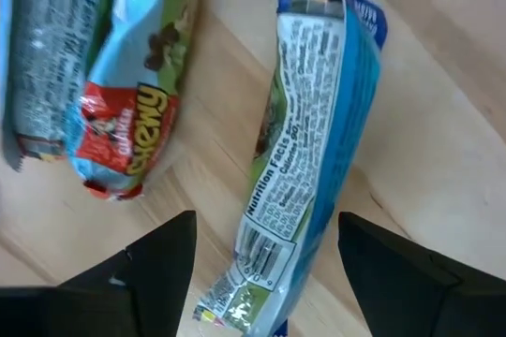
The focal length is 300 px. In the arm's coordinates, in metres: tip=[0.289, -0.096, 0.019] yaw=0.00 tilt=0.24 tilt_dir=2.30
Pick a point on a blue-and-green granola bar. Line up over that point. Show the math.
Blue-and-green granola bar: pixel (298, 178)
Going straight down, the gripper lands at: (267, 224)
Gap right in the picture ~ 0.010 m
Gap up in the picture ~ 0.020 m
Picture right, in the arm's axes = (cos(yaw), sin(yaw)) = (cos(0.00), sin(0.00)) = (1.000, 0.000)
Picture up, in the arm's axes = (-sin(yaw), cos(yaw)) = (0.000, 1.000)
Move = gap right * picture right + gap up * picture up = 0.010 * (1.000, 0.000) + 0.020 * (0.000, 1.000) = (0.010, 0.020) m
Goal = tip + move = (0.289, -0.096) + (0.010, 0.020) = (0.299, -0.076) m
Length of the move = sqrt(0.010**2 + 0.020**2) = 0.022 m
Lined up already (within 0.02 m)? 0.022 >= 0.02, so no
